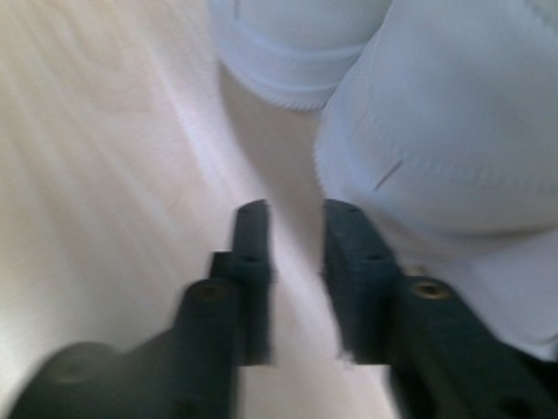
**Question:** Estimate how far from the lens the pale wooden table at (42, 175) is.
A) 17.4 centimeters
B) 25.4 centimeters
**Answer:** A

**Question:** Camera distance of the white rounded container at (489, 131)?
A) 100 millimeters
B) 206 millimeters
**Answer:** A

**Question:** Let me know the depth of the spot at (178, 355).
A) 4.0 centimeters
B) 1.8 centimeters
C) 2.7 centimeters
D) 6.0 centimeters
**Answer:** D

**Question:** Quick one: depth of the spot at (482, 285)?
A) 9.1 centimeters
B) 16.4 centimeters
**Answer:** B

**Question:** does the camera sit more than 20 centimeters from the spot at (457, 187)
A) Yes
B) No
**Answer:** B

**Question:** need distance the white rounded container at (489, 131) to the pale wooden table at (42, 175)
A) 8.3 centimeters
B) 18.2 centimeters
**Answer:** B

